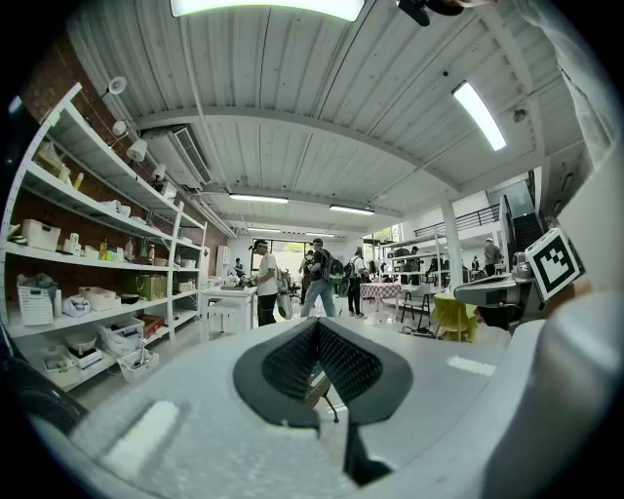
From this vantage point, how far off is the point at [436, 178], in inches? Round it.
82 inches.
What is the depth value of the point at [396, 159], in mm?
1817 millimeters.
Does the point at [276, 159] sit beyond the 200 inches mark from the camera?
No.
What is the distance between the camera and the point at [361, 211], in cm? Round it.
334 centimeters.
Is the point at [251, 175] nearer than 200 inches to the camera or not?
Yes.
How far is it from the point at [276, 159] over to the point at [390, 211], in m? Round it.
3.40 meters.
